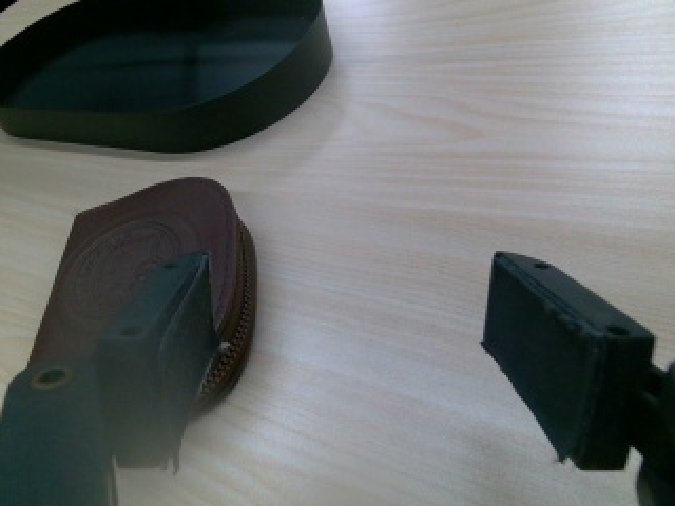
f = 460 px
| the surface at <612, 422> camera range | 2.8 in |
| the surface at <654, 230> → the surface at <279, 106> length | 7.3 in |
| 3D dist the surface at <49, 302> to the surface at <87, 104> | 8.3 in |
